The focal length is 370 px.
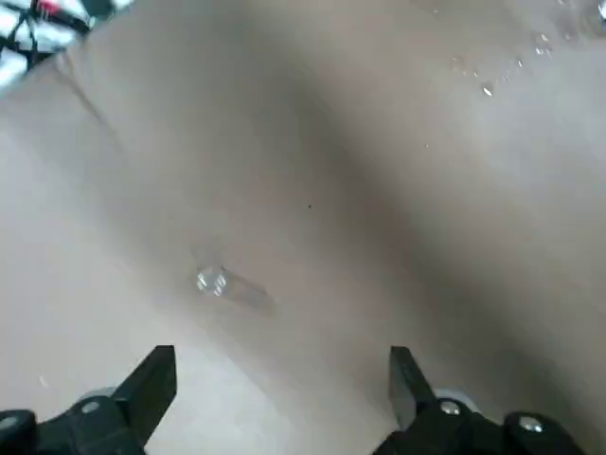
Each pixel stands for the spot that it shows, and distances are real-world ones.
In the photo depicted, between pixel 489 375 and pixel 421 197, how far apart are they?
0.823 feet

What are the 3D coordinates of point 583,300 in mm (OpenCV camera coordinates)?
(396, 97, 517)

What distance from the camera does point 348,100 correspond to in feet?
1.485

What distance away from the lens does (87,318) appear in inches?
14.98

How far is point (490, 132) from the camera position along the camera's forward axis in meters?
0.495

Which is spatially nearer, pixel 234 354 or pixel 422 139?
pixel 234 354

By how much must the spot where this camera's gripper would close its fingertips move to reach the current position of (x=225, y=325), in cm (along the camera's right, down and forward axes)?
(-8.0, 5.3, 25.5)

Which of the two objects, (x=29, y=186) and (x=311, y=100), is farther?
(x=311, y=100)

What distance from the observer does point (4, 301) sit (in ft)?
1.197

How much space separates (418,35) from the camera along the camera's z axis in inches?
18.79

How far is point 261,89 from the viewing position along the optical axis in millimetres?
430

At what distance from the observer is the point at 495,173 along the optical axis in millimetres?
494

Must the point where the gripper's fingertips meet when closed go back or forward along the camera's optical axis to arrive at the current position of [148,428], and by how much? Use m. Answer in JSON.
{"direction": "back", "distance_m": 0.040}

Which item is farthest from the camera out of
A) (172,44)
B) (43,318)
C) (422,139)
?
(422,139)

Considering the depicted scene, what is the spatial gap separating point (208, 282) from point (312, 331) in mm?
133

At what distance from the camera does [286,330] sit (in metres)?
0.425

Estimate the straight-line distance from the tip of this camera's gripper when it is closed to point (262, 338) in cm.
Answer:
27.5

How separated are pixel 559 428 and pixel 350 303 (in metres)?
0.358

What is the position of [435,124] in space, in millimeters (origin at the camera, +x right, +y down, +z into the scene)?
(170, -141, 477)

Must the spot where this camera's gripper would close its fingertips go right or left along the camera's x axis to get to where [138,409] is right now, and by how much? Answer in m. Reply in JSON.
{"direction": "left", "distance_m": 0.042}

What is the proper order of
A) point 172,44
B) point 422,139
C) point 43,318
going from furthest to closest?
point 422,139
point 172,44
point 43,318

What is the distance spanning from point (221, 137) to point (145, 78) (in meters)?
0.103

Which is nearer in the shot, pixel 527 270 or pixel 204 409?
pixel 204 409

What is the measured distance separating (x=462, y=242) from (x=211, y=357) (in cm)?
34.2

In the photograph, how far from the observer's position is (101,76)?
392 millimetres

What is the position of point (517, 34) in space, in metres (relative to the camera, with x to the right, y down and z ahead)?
(0.299, -0.278, 0.511)

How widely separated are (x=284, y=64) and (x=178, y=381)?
1.251ft
